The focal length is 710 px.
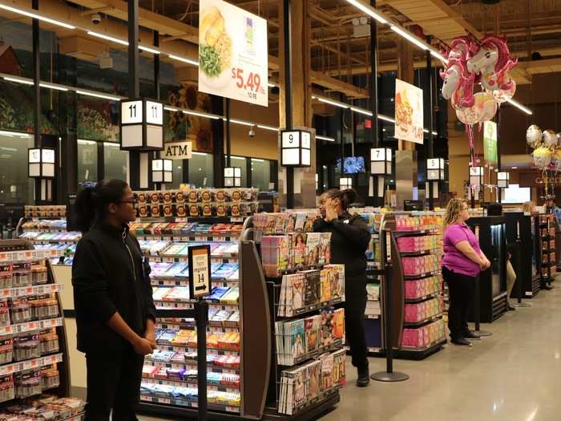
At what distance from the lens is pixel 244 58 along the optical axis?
305 inches

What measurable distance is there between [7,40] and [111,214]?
1260 cm

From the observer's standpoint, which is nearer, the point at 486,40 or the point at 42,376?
the point at 42,376

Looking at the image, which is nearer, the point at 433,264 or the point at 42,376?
the point at 42,376

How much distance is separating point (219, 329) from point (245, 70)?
11.2ft

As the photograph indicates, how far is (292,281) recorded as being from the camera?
5074 millimetres

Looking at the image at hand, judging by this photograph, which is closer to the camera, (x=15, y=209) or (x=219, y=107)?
(x=15, y=209)

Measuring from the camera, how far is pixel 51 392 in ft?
12.7

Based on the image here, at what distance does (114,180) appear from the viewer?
361 cm

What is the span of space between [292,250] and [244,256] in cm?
36

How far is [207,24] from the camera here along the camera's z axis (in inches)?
285

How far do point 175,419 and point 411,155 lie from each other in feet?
40.7

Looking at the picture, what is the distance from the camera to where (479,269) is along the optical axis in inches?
317

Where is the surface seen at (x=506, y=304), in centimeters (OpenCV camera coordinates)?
(343, 142, 1074)

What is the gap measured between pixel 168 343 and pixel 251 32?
3.92m

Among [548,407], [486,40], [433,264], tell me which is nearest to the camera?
[548,407]

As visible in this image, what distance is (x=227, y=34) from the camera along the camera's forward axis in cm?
748

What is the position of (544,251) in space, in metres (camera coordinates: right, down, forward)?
(5.23, 0.81, 14.00)

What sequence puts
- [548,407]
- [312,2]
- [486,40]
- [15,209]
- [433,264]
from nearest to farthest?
[548,407], [433,264], [486,40], [15,209], [312,2]

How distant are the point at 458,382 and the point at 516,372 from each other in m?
0.74

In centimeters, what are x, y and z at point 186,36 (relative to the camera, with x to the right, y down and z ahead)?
(-195, -360, 1462)

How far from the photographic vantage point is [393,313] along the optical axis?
292 inches

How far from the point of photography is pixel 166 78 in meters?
19.7
